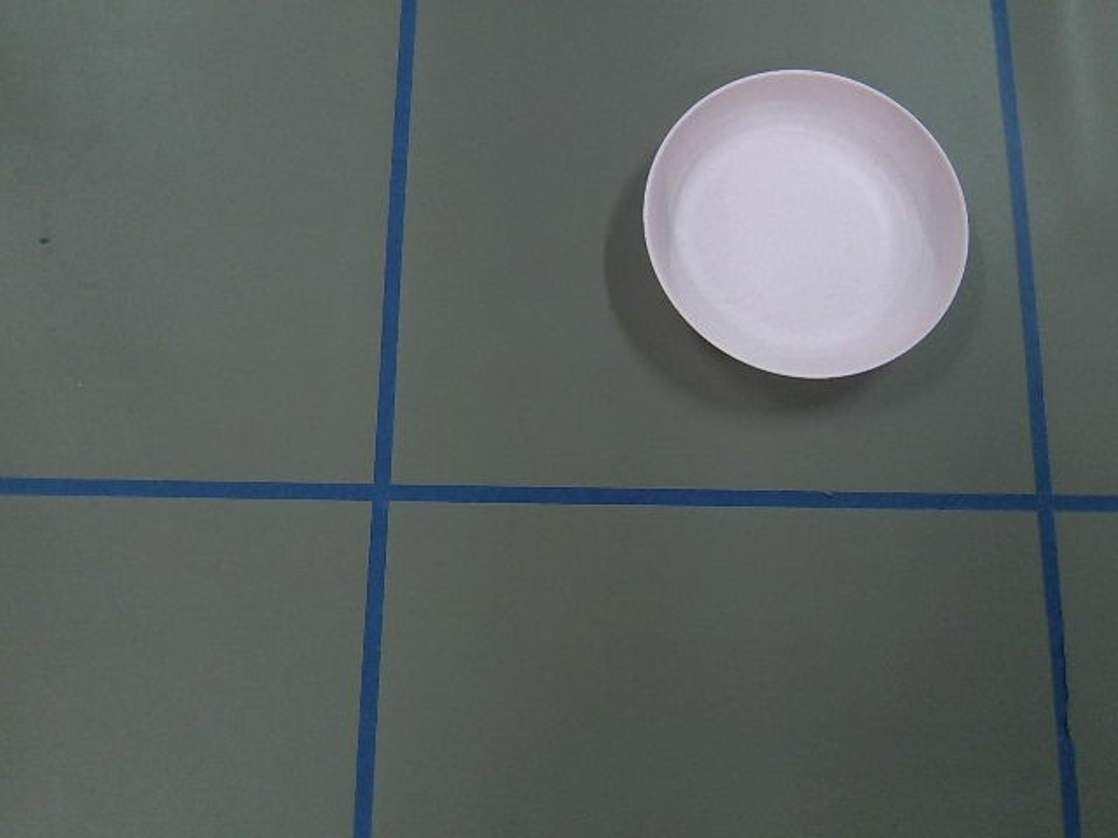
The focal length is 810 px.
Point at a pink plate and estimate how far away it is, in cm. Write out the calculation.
Position in the image: (806, 224)
Opposite edges: (689, 108), (920, 339)
Span in pixels = sqrt((920 - 689)**2 + (339 - 108)**2) = 327 px
Real span ~ 20.0 cm
Distance = focal length * real span / span in pixels = 810 * 20.0 / 327 = 49.5 cm
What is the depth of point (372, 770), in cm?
45.8
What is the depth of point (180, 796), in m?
0.454
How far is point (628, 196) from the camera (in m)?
0.522
